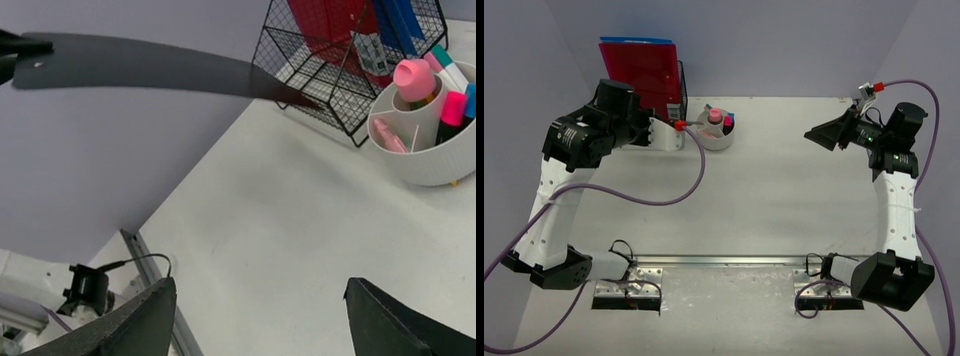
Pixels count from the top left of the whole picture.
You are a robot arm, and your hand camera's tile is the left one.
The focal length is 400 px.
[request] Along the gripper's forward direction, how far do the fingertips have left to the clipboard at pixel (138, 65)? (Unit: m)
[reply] 0.30 m from the fingertips.
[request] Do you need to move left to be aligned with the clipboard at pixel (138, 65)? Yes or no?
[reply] Yes.
